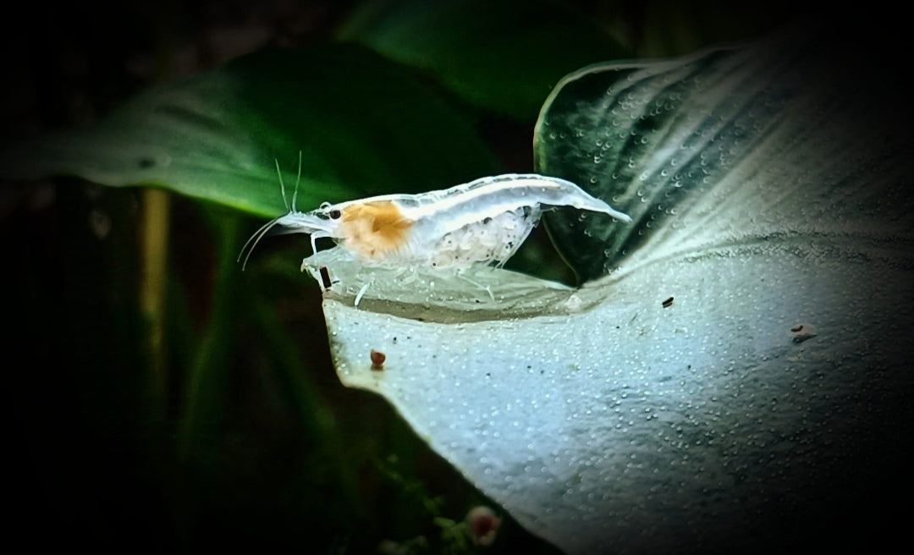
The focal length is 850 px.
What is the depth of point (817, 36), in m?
0.066
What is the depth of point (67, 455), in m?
0.059
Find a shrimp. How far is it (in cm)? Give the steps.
Pixel: (438, 220)
Opposite edges: (244, 245), (625, 215)
Apparent size = sqrt((625 - 244)^2 + (245 - 215)^2) = 382 px
True size: about 2.8 cm
Depth = focal length * true size / apparent size = 850 * 2.8 / 382 = 6.2 cm
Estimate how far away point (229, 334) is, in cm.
6.9
